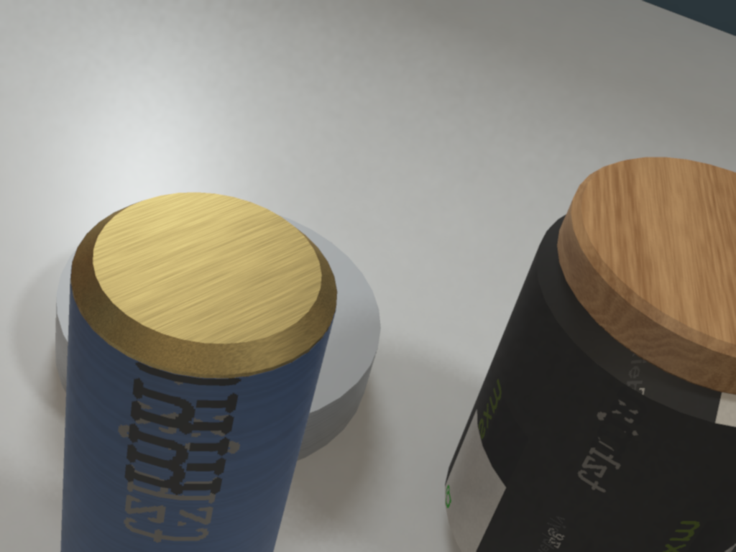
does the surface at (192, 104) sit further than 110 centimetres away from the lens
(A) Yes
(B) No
B
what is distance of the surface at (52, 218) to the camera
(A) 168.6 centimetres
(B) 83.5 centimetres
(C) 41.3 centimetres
C
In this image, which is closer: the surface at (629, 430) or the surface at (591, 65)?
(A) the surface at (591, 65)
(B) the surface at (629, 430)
B
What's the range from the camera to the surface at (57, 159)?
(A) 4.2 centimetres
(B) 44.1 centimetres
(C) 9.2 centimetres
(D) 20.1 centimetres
B
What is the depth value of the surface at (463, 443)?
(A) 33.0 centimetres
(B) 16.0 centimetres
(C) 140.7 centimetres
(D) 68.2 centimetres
A
